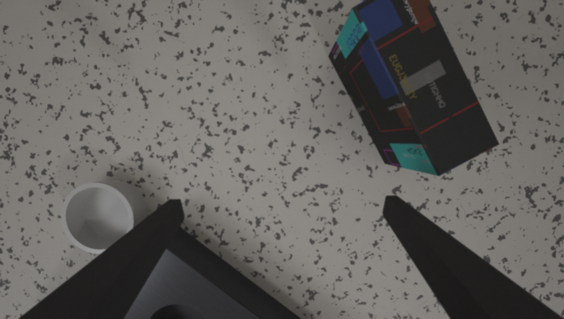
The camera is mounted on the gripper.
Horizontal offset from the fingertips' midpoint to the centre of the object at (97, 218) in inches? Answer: 5
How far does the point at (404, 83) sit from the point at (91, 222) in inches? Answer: 9
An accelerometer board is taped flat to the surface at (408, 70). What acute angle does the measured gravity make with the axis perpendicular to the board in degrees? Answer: 0
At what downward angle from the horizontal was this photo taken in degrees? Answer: 85
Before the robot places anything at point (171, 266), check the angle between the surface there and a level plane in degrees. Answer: 0
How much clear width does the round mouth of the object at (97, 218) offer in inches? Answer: 2
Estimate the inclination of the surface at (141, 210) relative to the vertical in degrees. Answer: 7
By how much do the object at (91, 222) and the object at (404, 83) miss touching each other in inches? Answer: 7
